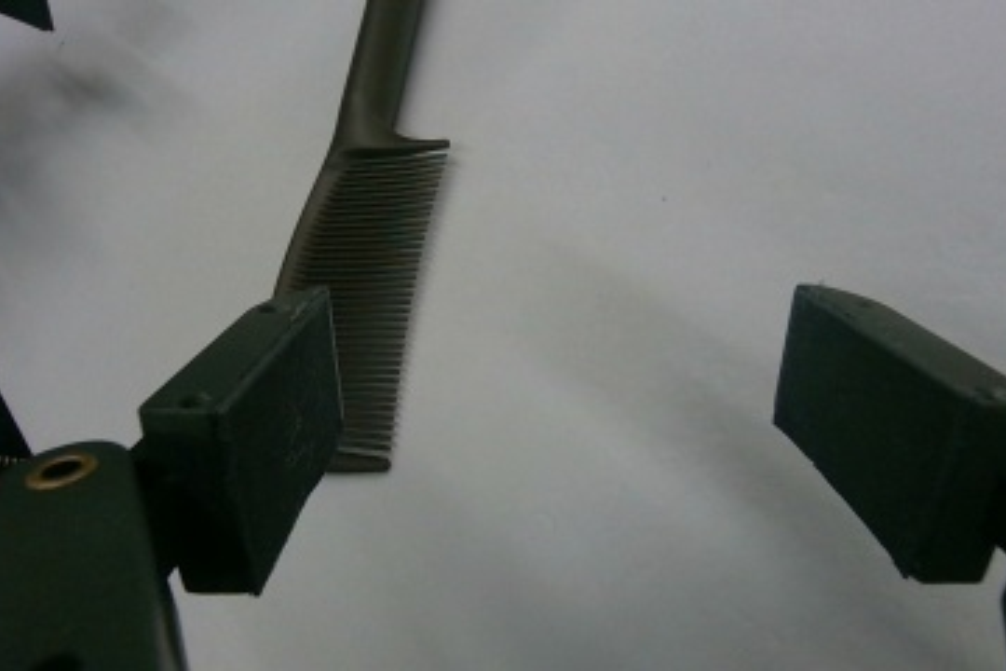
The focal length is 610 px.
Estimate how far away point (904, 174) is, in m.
0.140
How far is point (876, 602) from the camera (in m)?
0.111
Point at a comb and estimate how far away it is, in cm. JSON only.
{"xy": [353, 253], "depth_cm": 18.9}
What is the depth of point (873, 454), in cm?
8.1
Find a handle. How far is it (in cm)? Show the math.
Position in the image: (375, 88)
Endpoints: (349, 67), (404, 78)
Size in the image = √((404 - 349)² + (78 - 67)²) = 56 px
True size ≈ 2.0 cm
Distance = focal length × true size / size in the image = 610 × 2.0 / 56 = 21.8 cm
